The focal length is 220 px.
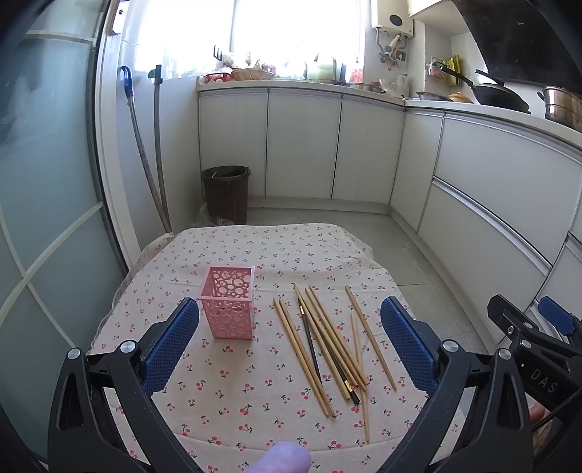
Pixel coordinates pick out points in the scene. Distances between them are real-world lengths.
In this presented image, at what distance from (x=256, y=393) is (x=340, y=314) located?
0.706ft

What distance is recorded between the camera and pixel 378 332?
36.4 centimetres

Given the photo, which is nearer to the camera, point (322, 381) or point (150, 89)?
point (322, 381)

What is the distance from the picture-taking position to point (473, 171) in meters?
0.629

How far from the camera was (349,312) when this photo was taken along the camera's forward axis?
406 mm

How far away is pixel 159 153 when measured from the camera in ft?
1.910

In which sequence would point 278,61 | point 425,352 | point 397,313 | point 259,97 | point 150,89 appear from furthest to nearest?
point 278,61, point 259,97, point 150,89, point 397,313, point 425,352

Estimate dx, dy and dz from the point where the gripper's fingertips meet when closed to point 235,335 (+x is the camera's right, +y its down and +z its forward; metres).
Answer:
(-0.091, 0.127, 0.207)

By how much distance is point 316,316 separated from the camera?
1.292 feet

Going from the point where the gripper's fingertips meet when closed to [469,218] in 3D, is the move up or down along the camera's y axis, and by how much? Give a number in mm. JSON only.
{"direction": "up", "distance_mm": 108}

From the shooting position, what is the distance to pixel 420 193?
1036mm

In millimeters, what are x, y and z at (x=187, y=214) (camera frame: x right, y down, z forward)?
(-517, -115, 1032)

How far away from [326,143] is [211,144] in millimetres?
681

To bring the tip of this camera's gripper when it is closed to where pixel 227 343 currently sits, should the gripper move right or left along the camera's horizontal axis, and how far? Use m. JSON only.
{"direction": "left", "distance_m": 0.106}

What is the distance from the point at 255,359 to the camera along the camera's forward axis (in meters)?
0.312

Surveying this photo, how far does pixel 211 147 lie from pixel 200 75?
1.501 feet

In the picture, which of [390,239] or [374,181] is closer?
[390,239]

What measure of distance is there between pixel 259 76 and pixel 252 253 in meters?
1.138

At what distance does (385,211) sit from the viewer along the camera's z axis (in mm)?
1464

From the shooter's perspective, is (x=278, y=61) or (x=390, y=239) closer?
(x=390, y=239)

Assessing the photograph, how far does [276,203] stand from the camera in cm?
142.8

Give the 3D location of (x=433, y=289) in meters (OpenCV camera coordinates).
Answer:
(0.619, 0.225, 0.814)

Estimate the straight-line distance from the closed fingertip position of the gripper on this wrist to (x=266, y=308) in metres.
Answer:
0.299

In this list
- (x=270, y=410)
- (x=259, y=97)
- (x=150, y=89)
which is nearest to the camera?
(x=270, y=410)

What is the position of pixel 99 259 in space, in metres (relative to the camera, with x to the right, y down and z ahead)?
(-0.458, 0.052, 0.387)

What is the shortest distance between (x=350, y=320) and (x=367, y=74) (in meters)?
1.853

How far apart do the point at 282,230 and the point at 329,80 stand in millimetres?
1342
